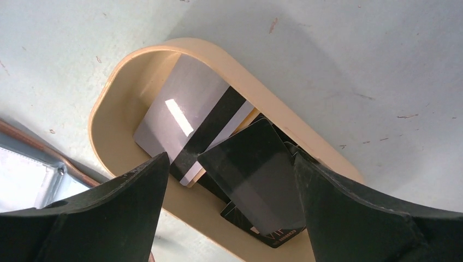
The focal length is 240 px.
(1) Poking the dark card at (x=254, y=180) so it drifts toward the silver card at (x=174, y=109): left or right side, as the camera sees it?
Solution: right
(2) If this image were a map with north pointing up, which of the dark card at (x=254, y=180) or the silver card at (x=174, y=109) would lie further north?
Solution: the silver card
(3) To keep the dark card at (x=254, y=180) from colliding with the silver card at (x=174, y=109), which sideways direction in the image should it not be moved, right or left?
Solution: left
